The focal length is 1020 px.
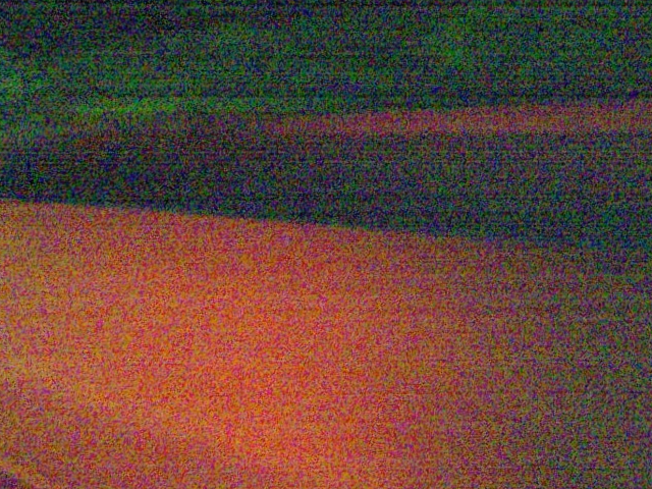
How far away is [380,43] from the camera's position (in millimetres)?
46323

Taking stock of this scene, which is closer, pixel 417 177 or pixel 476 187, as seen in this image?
pixel 476 187

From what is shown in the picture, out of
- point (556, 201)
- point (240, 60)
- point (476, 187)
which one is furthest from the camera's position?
point (240, 60)

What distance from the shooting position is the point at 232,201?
650 cm

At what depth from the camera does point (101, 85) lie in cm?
6627

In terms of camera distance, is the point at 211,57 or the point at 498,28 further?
the point at 211,57

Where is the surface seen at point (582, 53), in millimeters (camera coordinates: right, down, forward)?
(8905, -6481, 34557)

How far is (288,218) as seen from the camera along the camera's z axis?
20.1 feet

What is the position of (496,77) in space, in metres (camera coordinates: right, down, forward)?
(6.23, -5.92, 36.89)

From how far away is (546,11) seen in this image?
40.0 m

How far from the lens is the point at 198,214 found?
21.8ft

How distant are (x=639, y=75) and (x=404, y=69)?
13.1 metres

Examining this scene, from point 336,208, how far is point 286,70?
4476 cm

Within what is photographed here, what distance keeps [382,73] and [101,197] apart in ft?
120

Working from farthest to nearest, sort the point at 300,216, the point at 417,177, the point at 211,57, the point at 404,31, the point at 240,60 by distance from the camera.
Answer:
1. the point at 211,57
2. the point at 240,60
3. the point at 404,31
4. the point at 300,216
5. the point at 417,177

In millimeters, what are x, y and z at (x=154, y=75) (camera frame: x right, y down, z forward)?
(-9677, -9568, 61433)

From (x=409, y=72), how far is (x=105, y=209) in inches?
1396

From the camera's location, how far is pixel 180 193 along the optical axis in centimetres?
743

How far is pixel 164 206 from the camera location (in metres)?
6.90

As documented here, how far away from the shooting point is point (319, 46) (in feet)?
168

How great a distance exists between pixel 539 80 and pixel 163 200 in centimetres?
2924

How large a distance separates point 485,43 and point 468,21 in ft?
12.6

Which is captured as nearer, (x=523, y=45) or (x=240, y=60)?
(x=523, y=45)
